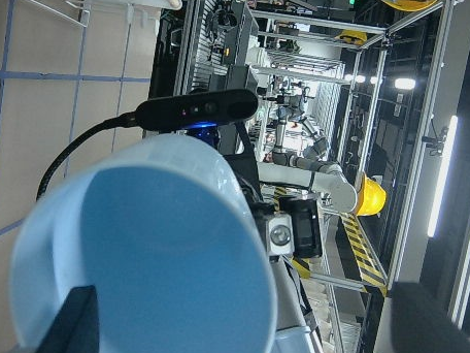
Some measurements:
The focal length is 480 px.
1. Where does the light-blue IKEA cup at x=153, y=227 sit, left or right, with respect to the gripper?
left
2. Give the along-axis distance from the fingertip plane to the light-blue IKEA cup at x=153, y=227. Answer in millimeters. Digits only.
44
